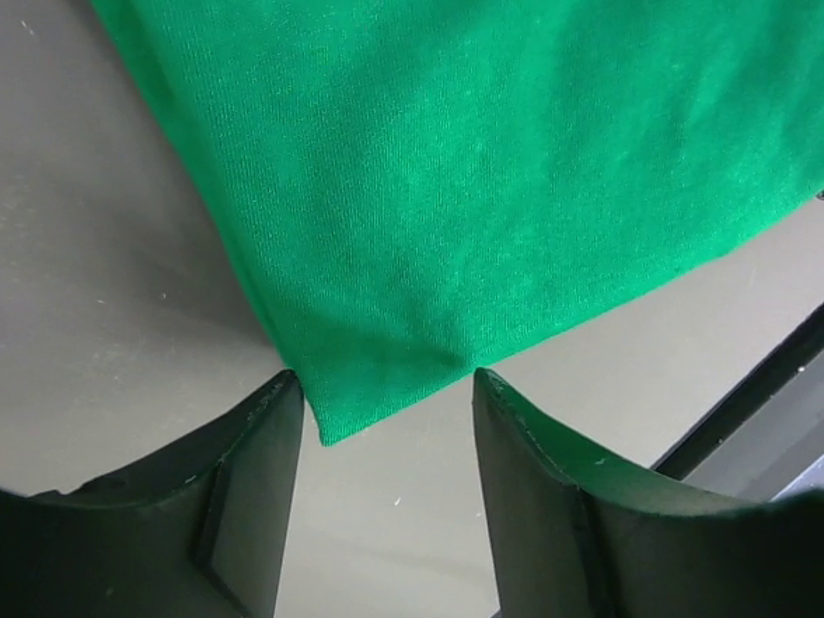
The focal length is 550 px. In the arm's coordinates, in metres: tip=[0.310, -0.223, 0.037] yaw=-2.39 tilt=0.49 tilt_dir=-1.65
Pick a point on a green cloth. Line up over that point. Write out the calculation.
Green cloth: pixel (446, 168)
Spot straight below the gripper: (386, 383)
Gap right in the picture ≈ 0.014 m
Gap up in the picture ≈ 0.058 m
Picture right, in the arm's axes = (cos(yaw), sin(yaw)) = (cos(-2.39), sin(-2.39)) = (-0.731, -0.683)
Picture up, in the arm's axes = (-sin(yaw), cos(yaw)) = (0.683, -0.731)
Move = gap right · picture right + gap up · picture up = 0.014 · (-0.731, -0.683) + 0.058 · (0.683, -0.731) = (0.029, -0.052) m
New position = tip + move = (0.310, -0.223) + (0.029, -0.052) = (0.339, -0.275) m
Length of the move = √(0.029² + (-0.052)²) = 0.060 m
Lined up before moving (within 0.02 m)? 0.060 ≥ 0.02, so no
